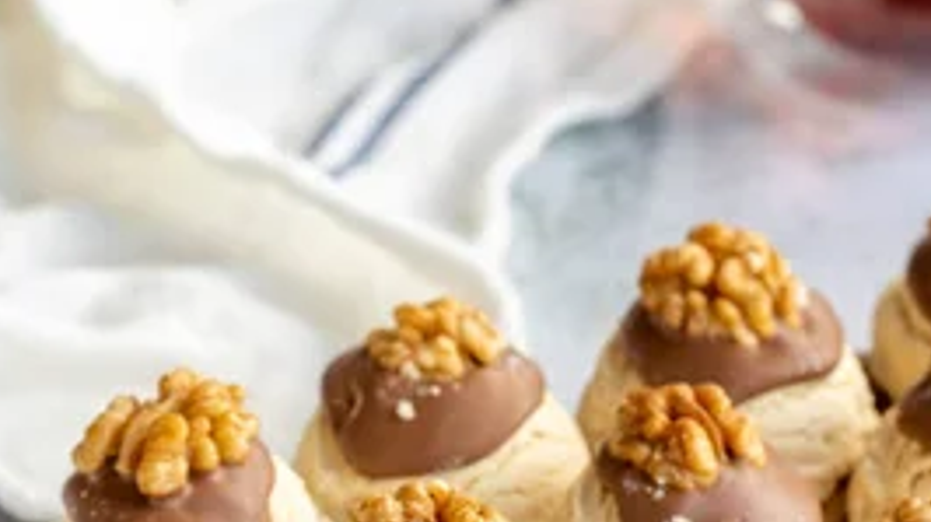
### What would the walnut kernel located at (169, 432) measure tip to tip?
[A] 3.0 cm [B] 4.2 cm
A

